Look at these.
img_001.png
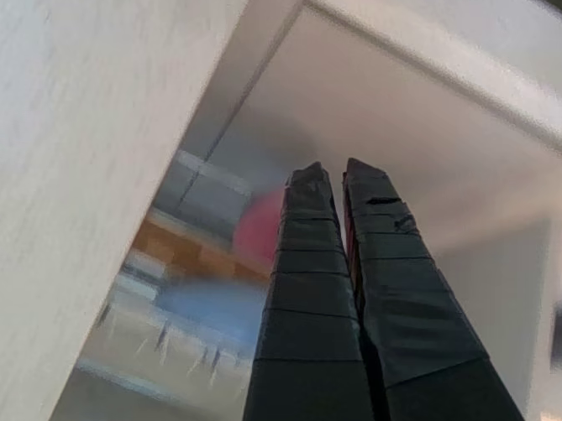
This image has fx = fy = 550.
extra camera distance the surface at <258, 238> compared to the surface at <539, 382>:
176 mm
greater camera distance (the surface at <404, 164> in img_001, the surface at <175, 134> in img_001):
The surface at <404, 164> in img_001
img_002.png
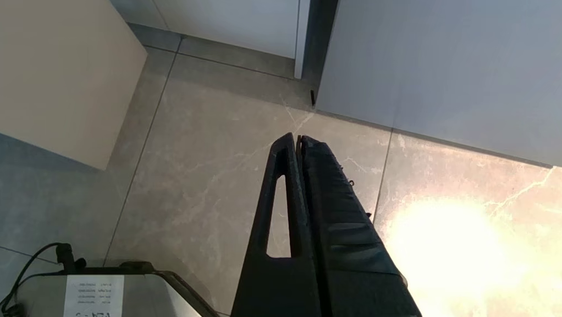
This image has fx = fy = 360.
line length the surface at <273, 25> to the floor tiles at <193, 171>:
387 mm
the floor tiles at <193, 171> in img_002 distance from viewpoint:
856 mm
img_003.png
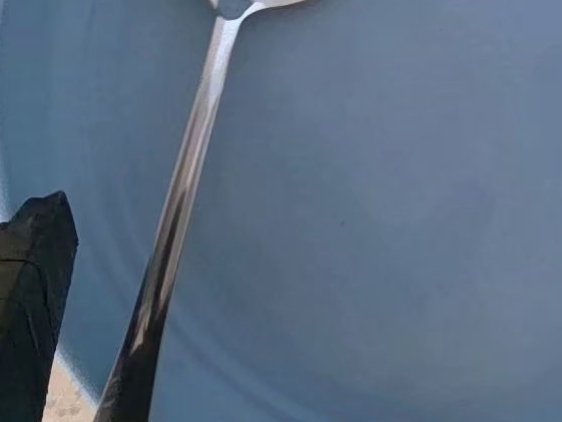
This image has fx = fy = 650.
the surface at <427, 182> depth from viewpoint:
163 mm
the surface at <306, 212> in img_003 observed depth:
161 mm
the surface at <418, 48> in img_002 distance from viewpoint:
542 mm
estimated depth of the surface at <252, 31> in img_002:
749 mm
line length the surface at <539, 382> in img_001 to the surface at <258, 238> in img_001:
310 mm
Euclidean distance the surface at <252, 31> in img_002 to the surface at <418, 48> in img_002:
354 mm
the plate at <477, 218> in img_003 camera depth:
164 mm
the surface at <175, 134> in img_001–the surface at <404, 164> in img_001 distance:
378 mm
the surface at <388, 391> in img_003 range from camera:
164 mm
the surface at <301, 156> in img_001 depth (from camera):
679 mm
